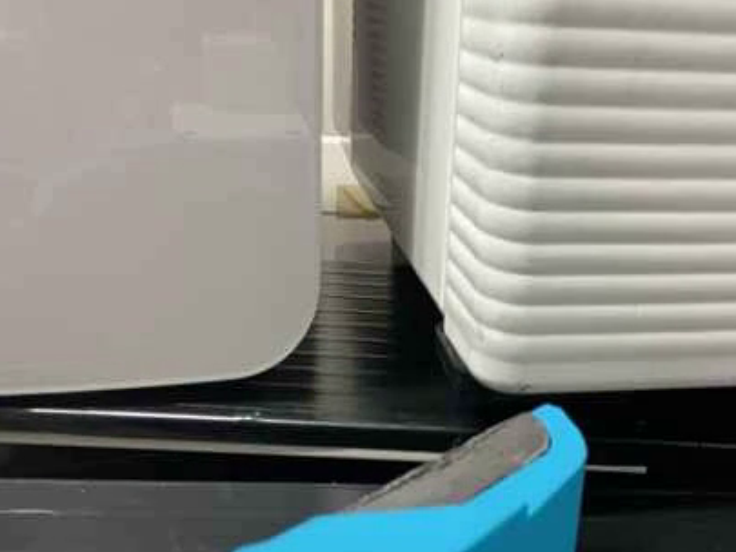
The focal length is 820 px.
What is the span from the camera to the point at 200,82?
26.6cm

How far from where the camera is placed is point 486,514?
10.2cm

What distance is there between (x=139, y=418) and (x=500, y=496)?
0.733 feet

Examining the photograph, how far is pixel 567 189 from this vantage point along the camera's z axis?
9.21 inches

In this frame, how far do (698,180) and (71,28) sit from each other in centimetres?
18.8

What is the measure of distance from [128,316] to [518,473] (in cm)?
20.9

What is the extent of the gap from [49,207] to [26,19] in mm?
56

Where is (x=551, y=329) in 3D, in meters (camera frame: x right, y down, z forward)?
(0.057, 0.017, 0.251)

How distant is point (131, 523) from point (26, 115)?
0.129m

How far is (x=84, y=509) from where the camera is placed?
269 mm

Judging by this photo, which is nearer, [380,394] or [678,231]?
[678,231]

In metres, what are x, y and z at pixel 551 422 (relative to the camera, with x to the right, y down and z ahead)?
(0.030, 0.024, 0.130)

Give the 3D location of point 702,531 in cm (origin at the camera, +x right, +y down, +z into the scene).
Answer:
(11.3, 8.6, 26.4)

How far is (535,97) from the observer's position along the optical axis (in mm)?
223

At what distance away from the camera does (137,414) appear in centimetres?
30.4

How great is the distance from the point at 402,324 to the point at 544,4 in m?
0.207

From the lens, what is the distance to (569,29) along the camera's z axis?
0.713ft

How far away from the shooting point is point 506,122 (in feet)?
0.749

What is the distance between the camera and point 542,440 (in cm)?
12.4
